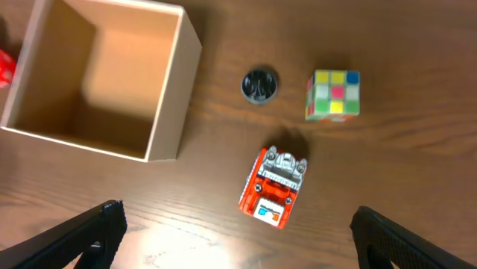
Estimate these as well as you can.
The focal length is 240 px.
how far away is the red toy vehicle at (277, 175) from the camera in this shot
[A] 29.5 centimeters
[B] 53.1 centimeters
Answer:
A
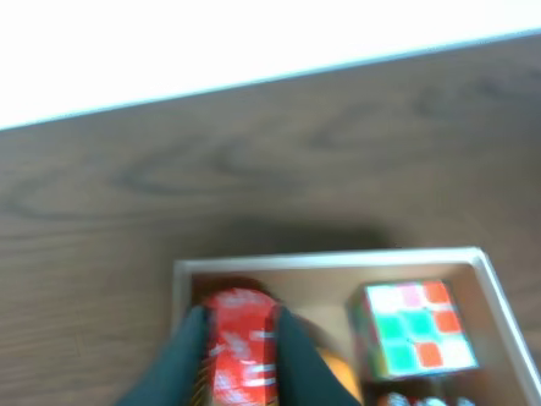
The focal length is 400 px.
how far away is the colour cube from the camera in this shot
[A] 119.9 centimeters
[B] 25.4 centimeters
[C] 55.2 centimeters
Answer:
B
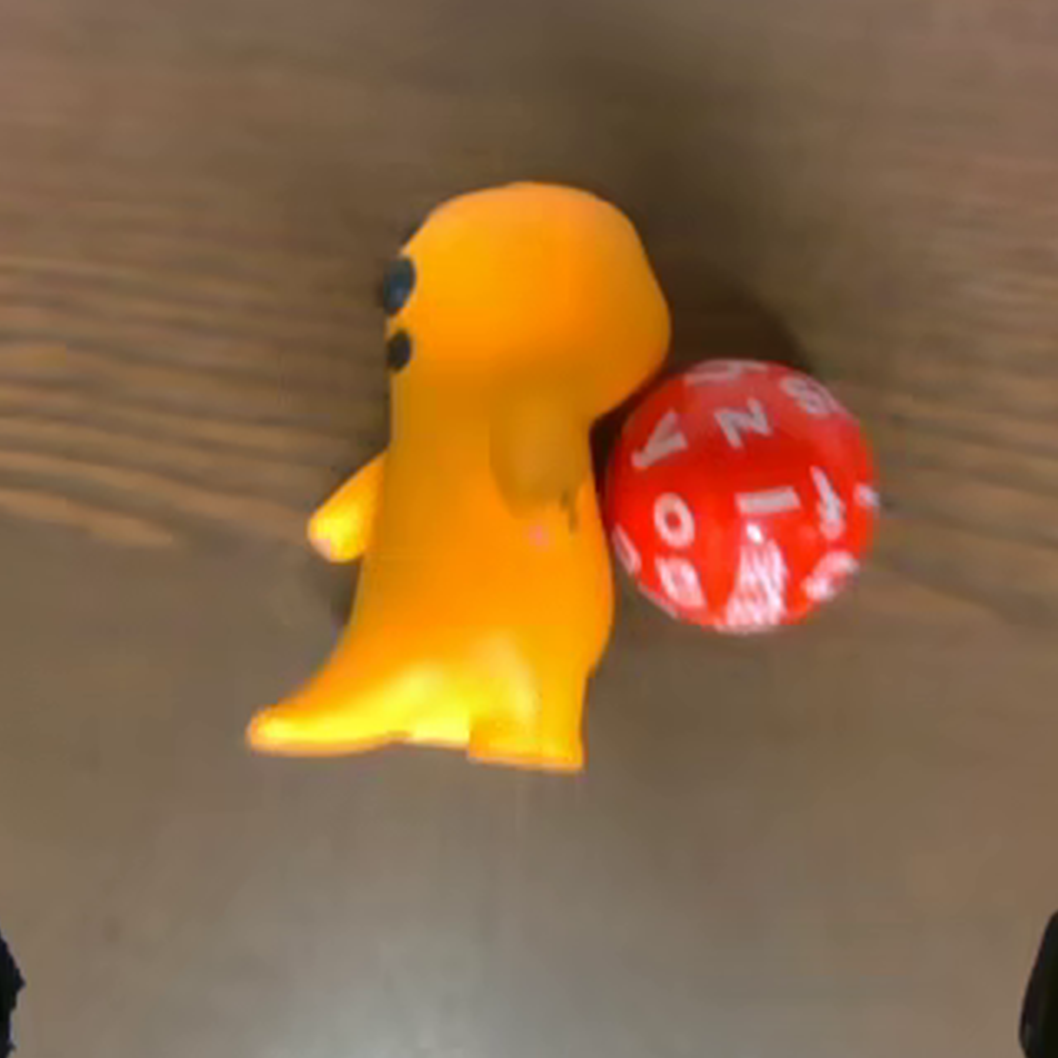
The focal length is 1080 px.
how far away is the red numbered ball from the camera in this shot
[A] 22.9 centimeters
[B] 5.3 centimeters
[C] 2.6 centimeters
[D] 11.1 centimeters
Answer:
A
